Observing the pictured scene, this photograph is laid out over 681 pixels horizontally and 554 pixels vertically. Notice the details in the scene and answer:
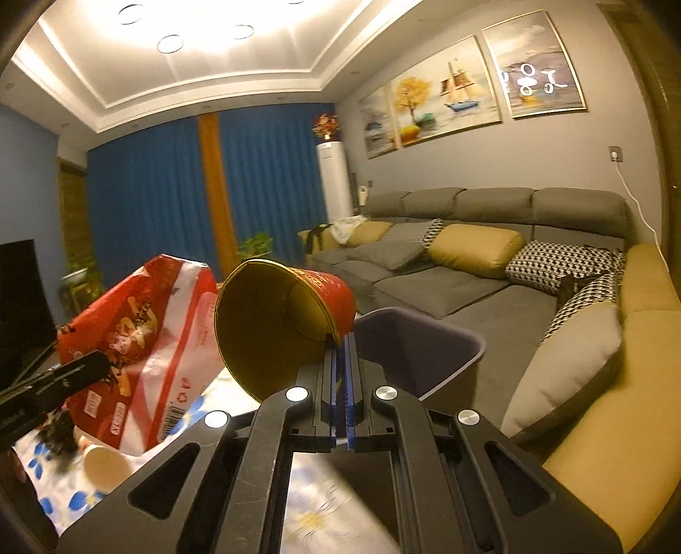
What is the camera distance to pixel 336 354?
102 millimetres

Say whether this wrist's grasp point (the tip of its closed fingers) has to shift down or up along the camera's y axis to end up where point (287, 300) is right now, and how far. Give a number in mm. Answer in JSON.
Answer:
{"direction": "up", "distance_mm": 23}

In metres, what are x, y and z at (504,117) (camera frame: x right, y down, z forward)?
(1.167, -1.135, 1.320)

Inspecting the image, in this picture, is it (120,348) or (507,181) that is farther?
(507,181)

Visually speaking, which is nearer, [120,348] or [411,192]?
[120,348]

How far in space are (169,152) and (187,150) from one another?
24.9cm

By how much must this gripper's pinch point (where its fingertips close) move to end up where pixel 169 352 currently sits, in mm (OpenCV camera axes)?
(-115, 13, 17)

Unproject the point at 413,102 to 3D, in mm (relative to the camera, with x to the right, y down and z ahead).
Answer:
(718, -1683, 2037)

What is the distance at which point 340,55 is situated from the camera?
2.149 meters

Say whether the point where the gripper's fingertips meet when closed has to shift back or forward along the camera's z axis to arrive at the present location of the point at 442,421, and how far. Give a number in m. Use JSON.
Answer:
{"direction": "back", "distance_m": 0.060}

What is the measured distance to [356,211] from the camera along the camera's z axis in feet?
11.381

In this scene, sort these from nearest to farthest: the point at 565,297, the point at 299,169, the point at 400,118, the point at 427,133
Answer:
the point at 565,297, the point at 427,133, the point at 400,118, the point at 299,169

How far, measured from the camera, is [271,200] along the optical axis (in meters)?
3.250

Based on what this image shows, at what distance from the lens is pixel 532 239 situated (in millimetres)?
1274

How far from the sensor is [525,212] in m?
1.277

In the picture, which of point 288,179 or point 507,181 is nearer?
point 507,181

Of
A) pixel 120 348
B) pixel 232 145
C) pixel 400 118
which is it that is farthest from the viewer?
pixel 232 145

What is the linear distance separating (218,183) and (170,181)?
2.138 feet

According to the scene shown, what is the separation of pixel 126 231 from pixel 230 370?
140.81 inches

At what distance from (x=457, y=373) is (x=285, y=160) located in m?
3.510

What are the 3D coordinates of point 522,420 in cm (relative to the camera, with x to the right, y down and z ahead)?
(33.9, 26.1, 34.3)

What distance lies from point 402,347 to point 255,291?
0.352m

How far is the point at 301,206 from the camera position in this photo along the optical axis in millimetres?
3422

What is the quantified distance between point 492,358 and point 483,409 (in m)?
0.220

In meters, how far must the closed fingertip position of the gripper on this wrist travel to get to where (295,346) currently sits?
0.041

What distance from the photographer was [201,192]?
2848 millimetres

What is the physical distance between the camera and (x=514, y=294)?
3.439 ft
